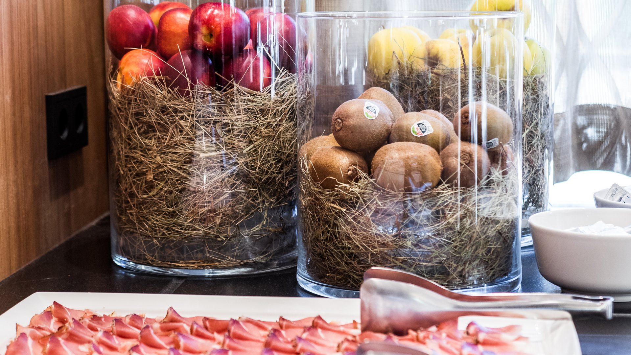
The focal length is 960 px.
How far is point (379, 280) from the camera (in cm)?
84.7
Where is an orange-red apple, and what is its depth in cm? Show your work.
Pixel: (128, 30)
Edge pixels: (107, 42), (150, 17)
Size in the image = √((150 - 107)² + (42 - 17)²) = 50 px
Actual size ≈ 5.1 cm
Distance = focal length × actual size / size in the image = 960 × 5.1 / 50 = 97.9 cm
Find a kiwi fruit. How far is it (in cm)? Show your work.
Pixel: (406, 167)
Edge pixels: (372, 166), (441, 167)
Size in the image = √((441 - 372)² + (167 - 166)²) = 69 px
Actual size ≈ 6.3 cm
Distance = focal length × actual size / size in the image = 960 × 6.3 / 69 = 87.7 cm
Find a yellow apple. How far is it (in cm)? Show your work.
Pixel: (500, 53)
Edge pixels: (473, 45), (531, 62)
Size in the image = √((531 - 473)² + (62 - 45)²) = 60 px
Actual size ≈ 5.8 cm
Distance = focal length × actual size / size in the image = 960 × 5.8 / 60 = 92.8 cm
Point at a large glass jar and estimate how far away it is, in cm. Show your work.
Pixel: (411, 148)
Edge pixels: (406, 269), (416, 11)
Size in the image = √((416 - 406)² + (269 - 11)²) = 258 px
Actual size ≈ 24.2 cm
Distance = focal length × actual size / size in the image = 960 × 24.2 / 258 = 90.0 cm
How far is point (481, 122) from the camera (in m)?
0.905
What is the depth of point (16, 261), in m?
1.039
